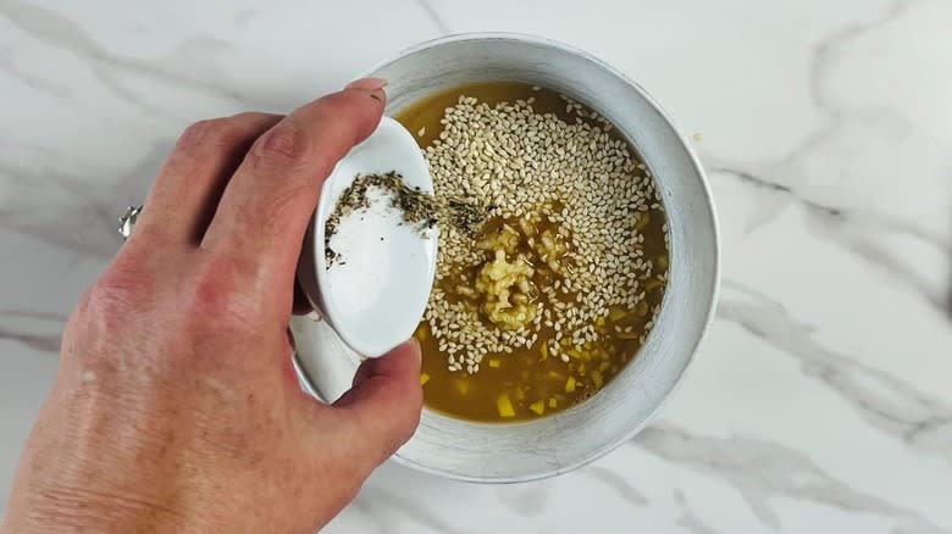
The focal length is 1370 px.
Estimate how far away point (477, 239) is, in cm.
55.4
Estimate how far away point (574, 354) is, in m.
0.56
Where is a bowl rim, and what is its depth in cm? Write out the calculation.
Pixel: (715, 251)
Edges: (565, 43), (573, 467)
Size in pixels = √((573 - 565)² + (467 - 43)²) = 424 px
True size ≈ 16.0 cm
Depth = focal length × true size / size in pixels = 1370 × 16.0 / 424 = 51.7 cm
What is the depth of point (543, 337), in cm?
55.8
